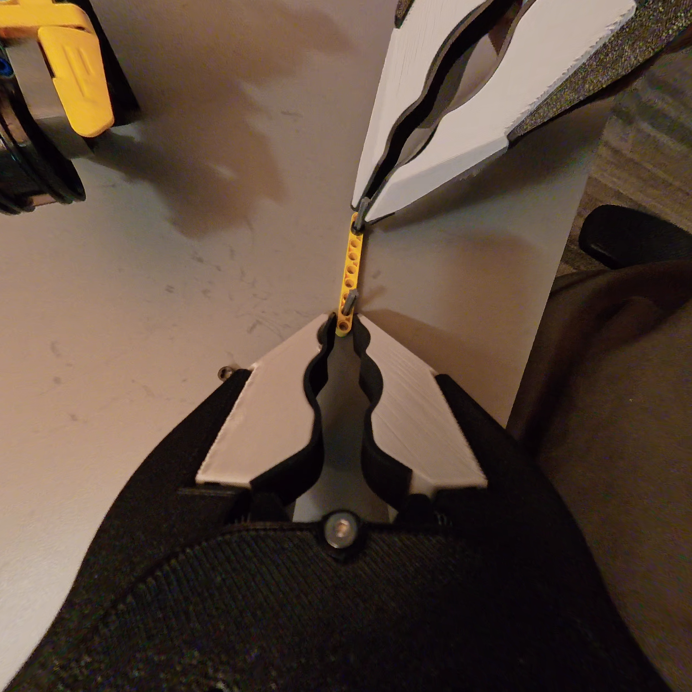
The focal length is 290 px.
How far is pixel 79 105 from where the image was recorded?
0.083m

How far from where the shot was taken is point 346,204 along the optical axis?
0.568ft

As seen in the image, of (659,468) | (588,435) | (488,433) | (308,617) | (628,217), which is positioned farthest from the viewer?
(628,217)

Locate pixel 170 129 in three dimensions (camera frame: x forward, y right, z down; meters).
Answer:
(0.165, -0.100, -0.123)

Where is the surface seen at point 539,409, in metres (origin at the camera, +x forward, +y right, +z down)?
(0.161, 0.107, 0.035)

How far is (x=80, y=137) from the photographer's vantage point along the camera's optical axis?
8.8cm

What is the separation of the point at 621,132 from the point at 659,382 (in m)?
1.978

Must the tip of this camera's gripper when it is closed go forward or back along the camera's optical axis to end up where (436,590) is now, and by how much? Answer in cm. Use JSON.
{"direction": "back", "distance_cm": 10.8}

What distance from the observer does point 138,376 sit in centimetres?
13.3

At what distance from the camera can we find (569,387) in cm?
15.4

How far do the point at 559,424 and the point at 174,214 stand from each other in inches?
9.02

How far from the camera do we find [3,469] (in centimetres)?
11.7

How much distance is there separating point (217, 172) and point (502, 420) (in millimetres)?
209

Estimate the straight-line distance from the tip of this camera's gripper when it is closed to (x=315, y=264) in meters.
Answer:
0.036

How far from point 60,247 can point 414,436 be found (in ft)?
0.600

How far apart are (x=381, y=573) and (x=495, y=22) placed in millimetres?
176

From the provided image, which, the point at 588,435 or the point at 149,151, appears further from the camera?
the point at 149,151

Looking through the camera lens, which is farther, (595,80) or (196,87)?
(196,87)

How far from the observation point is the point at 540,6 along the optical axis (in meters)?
0.092

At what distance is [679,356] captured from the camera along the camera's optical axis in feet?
0.428

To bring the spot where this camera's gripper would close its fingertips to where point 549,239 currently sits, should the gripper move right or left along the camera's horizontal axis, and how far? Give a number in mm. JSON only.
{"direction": "right", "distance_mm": 135}

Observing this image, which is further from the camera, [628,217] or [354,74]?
[628,217]

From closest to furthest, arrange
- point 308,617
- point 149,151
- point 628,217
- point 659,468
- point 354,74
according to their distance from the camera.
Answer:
point 308,617 → point 659,468 → point 149,151 → point 354,74 → point 628,217

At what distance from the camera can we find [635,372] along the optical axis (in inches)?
5.43

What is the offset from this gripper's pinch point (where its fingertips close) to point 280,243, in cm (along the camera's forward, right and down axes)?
(0.8, -3.6, -4.2)

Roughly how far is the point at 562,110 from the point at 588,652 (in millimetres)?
140

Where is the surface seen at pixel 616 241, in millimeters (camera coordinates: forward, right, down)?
(320, 298, -115)
